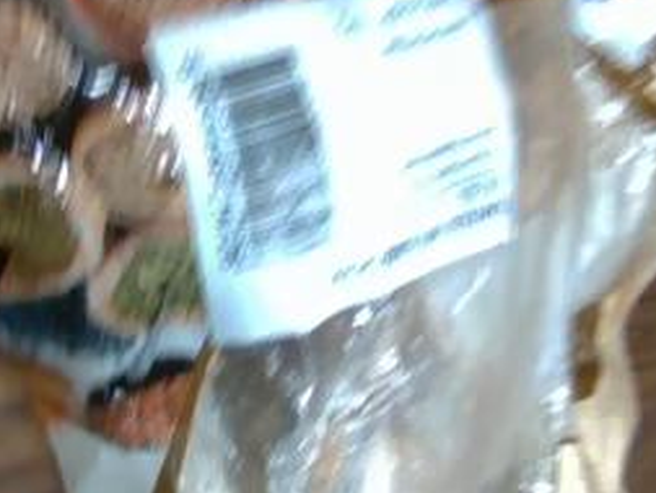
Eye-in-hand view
Less than 0.21 m between the lens and pixel (237, 136)? True or false?
=> true
Less than 0.23 m between the lens and pixel (182, 221)? True or false?
=> true
Less than 0.1 m between the lens and pixel (646, 341)? True or false?
=> false
Less than 0.07 m between the lens and pixel (37, 439)? True or false?
=> false
Less than 0.04 m between the lens and pixel (156, 424)? True or false?
=> false
Less than 0.045 m between the lens and pixel (169, 201)? True or false?
=> false
What's the distance to pixel (45, 232) from the camera position? (Unit: m) A rough figure will do.
=> 0.09 m
